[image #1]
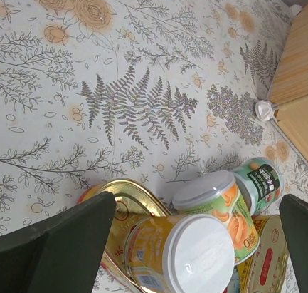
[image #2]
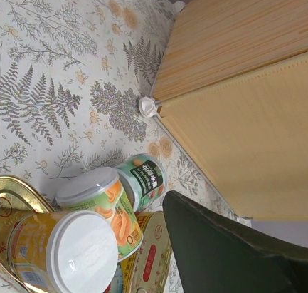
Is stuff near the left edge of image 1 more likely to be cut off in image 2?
Yes
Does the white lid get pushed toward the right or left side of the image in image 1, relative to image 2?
Right
